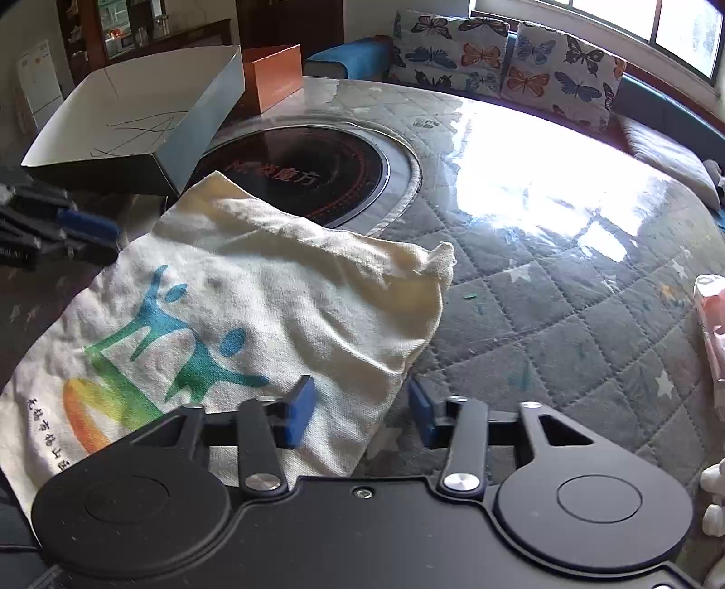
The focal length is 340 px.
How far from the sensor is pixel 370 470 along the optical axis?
129 millimetres

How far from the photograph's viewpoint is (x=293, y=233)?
0.646 ft

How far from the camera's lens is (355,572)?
3.7 centimetres

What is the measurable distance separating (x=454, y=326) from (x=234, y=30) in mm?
2584

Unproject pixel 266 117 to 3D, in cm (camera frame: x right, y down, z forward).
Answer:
(-12.7, -24.2, 38.8)

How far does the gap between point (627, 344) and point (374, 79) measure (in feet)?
5.203

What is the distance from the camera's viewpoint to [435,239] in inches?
9.00

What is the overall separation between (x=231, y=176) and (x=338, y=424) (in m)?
0.267

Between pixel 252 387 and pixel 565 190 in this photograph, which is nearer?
pixel 252 387

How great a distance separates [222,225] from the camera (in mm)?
211

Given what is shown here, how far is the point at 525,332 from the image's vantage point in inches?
7.07

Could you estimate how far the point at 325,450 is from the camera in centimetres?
12.8

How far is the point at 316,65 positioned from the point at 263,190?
1.199 meters

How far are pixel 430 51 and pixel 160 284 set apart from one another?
171.5 cm

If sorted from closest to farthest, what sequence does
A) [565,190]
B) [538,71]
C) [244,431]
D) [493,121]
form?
[244,431] < [565,190] < [493,121] < [538,71]

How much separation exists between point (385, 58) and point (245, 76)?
140.9 centimetres

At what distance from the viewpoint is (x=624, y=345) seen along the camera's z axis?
168mm

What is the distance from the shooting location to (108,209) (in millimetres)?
275

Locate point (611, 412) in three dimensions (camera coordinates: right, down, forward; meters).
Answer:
(0.137, 0.062, 0.142)

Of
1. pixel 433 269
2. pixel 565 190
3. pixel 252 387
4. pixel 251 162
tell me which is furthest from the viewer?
pixel 251 162

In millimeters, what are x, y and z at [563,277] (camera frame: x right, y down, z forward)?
(138, -16, 205)

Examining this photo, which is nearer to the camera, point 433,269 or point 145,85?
point 433,269
